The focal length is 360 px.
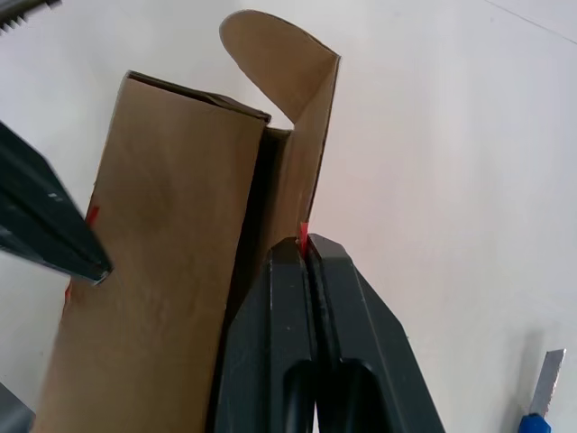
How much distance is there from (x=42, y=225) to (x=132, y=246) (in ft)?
0.083

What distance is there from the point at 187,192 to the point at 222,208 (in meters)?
0.012

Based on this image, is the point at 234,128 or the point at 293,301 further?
the point at 234,128

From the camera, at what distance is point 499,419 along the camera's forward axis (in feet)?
0.654

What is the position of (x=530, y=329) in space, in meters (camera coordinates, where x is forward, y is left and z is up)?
(0.206, -0.144, -0.066)

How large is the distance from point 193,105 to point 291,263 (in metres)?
0.069

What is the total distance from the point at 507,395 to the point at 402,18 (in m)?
0.247

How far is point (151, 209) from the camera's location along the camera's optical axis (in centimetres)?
11.3

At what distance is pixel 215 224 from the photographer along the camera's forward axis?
115mm

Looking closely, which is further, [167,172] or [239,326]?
[167,172]

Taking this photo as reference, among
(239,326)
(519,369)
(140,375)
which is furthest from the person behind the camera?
(519,369)

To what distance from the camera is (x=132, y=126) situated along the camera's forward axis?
0.115 metres

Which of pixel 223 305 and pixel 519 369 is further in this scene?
pixel 519 369

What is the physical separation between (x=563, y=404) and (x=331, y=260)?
8.32 inches

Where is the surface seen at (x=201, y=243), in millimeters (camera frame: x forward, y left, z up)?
(115, 26, -9)

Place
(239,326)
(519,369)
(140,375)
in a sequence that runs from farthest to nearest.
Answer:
(519,369) → (140,375) → (239,326)

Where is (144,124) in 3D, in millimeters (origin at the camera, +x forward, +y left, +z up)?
(115, 45, 30)

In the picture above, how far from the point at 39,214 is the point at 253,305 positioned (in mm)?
78

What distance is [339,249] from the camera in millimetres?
80

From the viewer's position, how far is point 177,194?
0.114m

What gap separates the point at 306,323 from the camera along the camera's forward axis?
0.199ft

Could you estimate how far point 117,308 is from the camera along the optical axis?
0.110 metres

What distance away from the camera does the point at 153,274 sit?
0.369 ft
